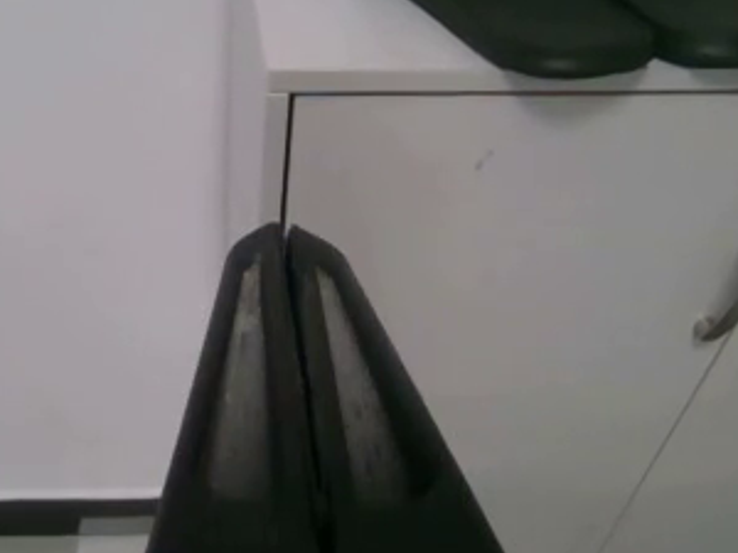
Q1. Find the depth of the spot at x=163, y=364. In cm, please. Leave out the unit.
A1. 67.7

Q2. How far back from the lens is the spot at x=650, y=38? In cm, please. Leave out the unit.
A2. 29.0

Q3. Guess how far the spot at x=220, y=18 is from the lens. In cm, please. Leave out the unit.
A3. 49.2

Q4. Could you tell me how far apart the spot at x=97, y=274 and the spot at x=645, y=210 really are? In cm, please. Leave out the unit.
A4. 41.1

Q5. Straight-line distance, the spot at x=163, y=364 to the spot at x=571, y=160? In cm, please. Leave out the unit.
A5. 45.7

